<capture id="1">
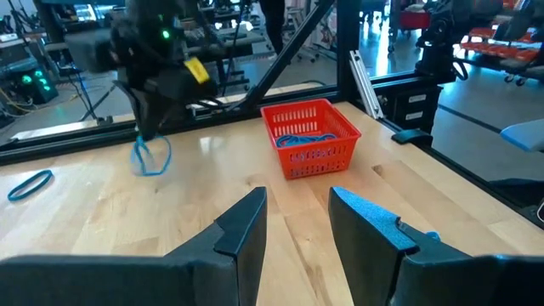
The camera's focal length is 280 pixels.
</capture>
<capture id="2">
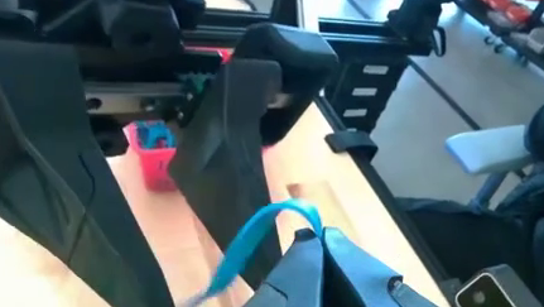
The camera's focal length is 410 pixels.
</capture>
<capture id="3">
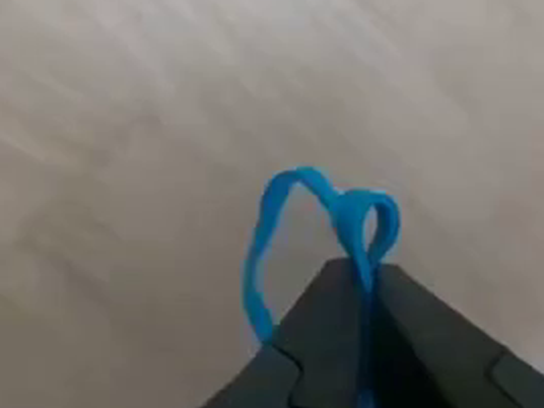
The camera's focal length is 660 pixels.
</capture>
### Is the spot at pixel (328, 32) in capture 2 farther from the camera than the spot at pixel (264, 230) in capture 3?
yes

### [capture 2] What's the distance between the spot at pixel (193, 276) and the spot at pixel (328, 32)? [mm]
455 millimeters

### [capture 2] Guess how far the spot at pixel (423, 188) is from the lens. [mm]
1691 millimeters

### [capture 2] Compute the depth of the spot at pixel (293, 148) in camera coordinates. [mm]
428 millimeters

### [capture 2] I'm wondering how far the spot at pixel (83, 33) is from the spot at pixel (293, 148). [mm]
309 millimeters

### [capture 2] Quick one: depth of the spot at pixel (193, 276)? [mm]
292 millimeters

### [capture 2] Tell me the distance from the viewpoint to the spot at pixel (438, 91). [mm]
2397 millimeters

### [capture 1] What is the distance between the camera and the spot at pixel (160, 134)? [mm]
541 millimeters

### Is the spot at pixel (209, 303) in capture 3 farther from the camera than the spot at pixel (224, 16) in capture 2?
no

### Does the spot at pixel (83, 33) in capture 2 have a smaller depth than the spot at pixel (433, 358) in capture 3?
no

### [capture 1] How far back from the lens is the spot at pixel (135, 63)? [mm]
303 millimeters

